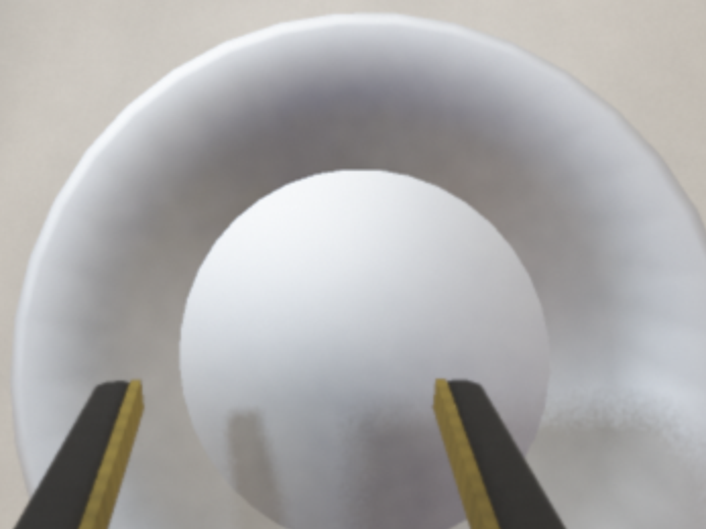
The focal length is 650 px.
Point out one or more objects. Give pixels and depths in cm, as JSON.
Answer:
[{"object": "plate", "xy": [332, 326], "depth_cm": 16.2}]

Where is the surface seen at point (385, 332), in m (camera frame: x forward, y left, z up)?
(0.163, -0.007, -0.016)

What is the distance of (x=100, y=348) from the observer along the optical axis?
0.494ft

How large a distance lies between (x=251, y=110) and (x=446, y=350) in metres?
0.07

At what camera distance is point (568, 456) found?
0.527 ft

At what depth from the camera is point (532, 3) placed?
0.17 meters

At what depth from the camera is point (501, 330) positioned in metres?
0.16

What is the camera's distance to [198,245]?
0.524 feet

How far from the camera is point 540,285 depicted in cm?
16.5

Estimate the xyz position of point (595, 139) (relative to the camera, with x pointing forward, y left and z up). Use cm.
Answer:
(15.3, -5.5, 2.9)

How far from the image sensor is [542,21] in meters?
0.17

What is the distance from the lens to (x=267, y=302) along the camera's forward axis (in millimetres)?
162
